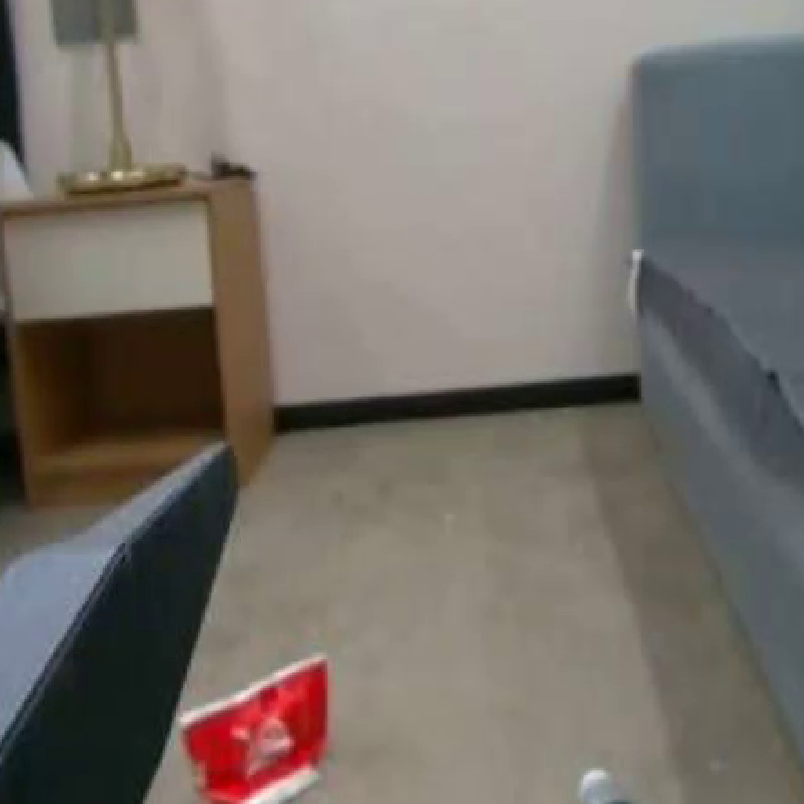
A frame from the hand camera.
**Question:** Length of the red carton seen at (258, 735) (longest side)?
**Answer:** 5.5 inches

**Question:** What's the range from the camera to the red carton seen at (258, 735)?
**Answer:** 35.2 inches

